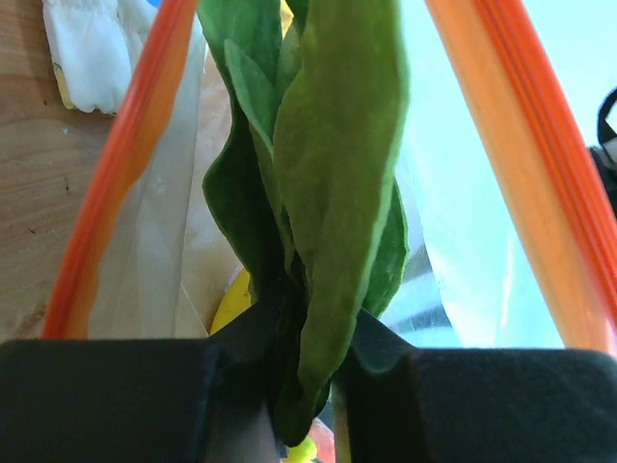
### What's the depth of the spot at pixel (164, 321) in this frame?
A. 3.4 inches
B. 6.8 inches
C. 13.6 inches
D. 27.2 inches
B.

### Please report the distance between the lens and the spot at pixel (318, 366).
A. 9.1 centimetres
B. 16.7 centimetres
A.

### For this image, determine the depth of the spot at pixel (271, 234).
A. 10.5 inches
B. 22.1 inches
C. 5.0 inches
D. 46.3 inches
C.

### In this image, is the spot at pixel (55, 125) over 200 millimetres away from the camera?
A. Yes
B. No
B.

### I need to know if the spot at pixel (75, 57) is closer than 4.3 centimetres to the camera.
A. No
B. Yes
A.

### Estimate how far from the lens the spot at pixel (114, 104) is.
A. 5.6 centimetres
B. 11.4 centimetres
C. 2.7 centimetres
B.

